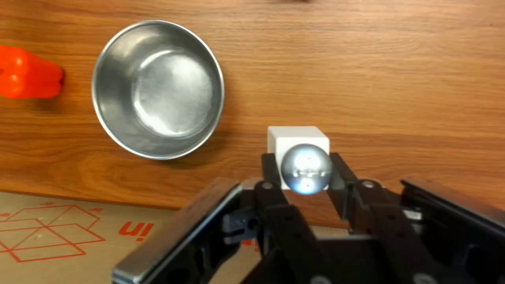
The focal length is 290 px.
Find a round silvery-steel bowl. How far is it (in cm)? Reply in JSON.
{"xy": [158, 90], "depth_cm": 29.7}
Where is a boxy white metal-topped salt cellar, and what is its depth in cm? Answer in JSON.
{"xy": [303, 157], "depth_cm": 15.1}
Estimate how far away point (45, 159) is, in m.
0.322
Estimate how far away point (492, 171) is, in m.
0.276
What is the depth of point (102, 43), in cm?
30.0
